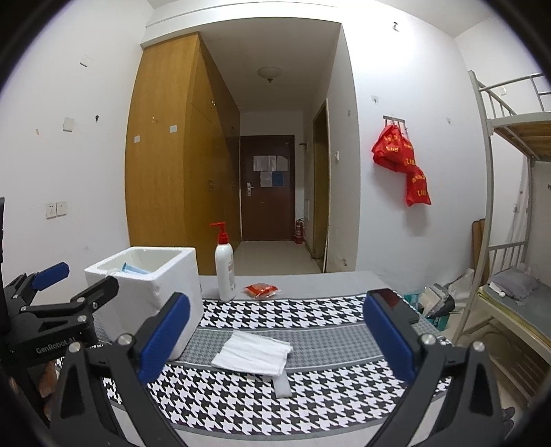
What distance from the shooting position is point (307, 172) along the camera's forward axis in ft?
10.96

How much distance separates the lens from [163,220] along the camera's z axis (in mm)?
1477

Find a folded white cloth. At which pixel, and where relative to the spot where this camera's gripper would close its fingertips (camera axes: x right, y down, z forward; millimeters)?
(253, 352), offset (-39, 160, 181)

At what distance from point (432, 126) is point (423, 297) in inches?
56.06

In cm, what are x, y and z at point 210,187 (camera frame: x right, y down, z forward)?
(-68.0, -48.3, 207.5)

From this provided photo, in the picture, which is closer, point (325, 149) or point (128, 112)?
point (128, 112)

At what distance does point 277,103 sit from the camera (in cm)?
319.8

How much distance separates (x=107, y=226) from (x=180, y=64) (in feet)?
4.72

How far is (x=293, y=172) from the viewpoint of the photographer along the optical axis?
3828mm

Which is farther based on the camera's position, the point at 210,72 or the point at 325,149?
the point at 325,149

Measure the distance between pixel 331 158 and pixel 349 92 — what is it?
2.580ft

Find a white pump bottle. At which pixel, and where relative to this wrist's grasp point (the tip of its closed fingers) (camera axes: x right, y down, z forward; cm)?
[225, 271], offset (-12.3, 5.3, 36.1)

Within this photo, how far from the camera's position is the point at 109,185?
47.55 inches

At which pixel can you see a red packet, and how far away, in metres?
[261,290], 0.528 metres

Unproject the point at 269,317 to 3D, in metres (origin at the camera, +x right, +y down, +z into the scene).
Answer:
(-0.015, 0.185, 0.444)

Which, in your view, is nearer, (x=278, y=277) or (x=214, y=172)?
(x=278, y=277)

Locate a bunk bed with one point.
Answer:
(491, 189)

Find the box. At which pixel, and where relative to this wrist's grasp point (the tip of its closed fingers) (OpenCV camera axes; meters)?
(148, 292), offset (-0.184, 0.048, 0.126)

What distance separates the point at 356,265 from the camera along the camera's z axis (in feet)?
4.73

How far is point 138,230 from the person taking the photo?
4.898 ft

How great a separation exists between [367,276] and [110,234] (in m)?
1.68

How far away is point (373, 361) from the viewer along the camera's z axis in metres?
0.28
